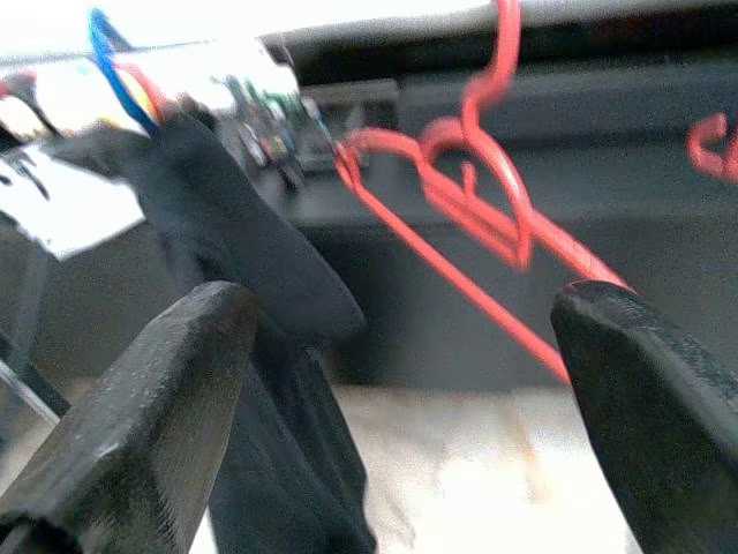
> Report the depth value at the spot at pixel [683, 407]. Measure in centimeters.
6.2 cm
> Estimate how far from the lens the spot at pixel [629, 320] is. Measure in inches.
3.0 in
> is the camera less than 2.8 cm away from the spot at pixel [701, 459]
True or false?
False
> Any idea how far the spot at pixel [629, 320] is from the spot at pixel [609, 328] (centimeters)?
0.3 cm
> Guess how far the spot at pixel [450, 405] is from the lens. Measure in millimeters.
983 mm
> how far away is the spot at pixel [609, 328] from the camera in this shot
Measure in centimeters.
7.8 cm
